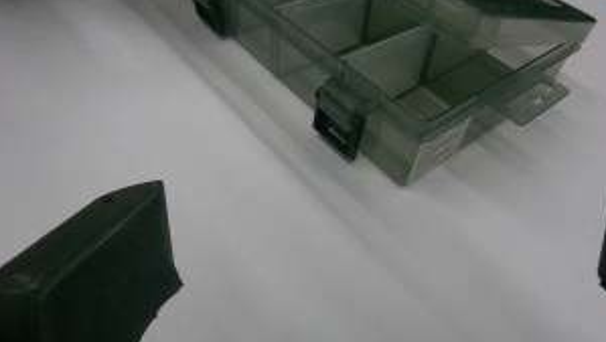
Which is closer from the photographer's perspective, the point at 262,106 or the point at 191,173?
the point at 191,173

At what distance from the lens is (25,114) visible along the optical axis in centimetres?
21.6

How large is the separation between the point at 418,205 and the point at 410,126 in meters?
0.040

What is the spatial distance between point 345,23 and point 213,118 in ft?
0.301

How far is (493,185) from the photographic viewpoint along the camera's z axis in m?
0.197

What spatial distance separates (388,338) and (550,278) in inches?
2.85

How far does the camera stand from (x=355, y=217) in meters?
0.183

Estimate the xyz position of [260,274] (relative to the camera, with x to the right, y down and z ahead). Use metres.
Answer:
(-0.015, 0.038, 0.165)

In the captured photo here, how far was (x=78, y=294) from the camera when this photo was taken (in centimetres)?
6.4

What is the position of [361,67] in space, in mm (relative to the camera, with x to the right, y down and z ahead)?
(27, -47, 197)

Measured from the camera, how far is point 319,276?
0.541 feet

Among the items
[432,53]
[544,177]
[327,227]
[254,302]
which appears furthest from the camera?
[432,53]

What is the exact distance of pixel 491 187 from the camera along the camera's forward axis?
19.6cm

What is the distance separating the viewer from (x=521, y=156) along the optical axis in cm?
21.0

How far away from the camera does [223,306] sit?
15.7 centimetres

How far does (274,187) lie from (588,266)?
13.5 centimetres

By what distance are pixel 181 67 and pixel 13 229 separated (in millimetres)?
113

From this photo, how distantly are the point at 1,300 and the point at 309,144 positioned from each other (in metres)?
0.160

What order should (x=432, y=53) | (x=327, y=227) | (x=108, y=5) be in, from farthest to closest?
(x=108, y=5) > (x=432, y=53) > (x=327, y=227)

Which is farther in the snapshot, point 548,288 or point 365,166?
point 365,166

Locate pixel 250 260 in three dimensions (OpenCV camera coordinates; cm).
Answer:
(-1.9, 3.4, 16.9)

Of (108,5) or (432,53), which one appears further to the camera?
(108,5)

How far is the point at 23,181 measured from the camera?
0.190 metres
